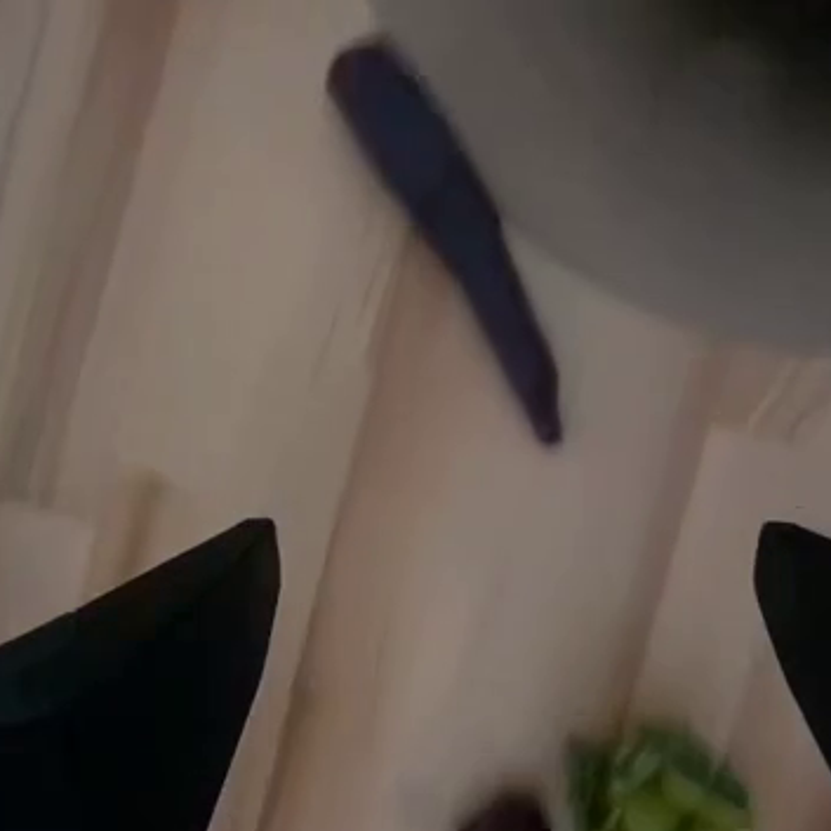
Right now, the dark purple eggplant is 194 millimeters from the gripper tips.
